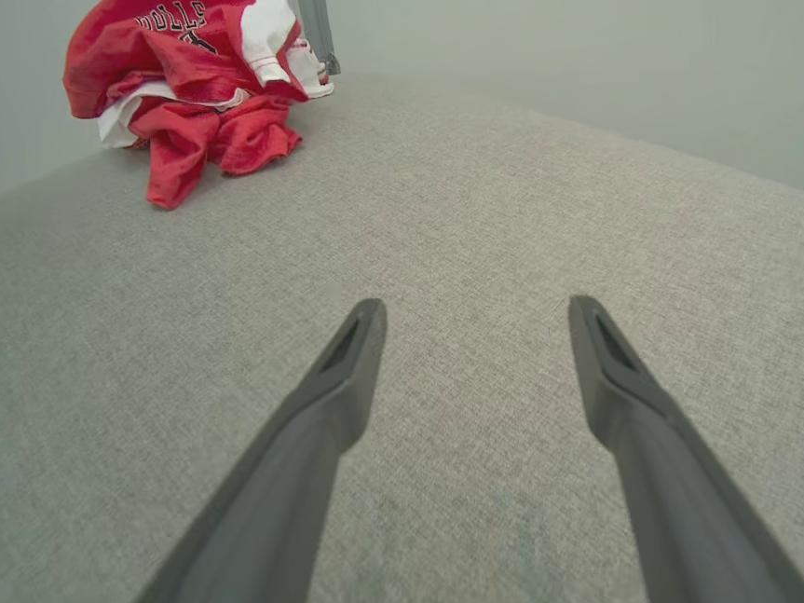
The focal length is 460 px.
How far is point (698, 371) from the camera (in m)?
0.191
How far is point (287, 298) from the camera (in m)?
0.232
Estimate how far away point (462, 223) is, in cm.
27.2
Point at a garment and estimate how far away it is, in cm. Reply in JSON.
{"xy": [181, 52], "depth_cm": 30.9}
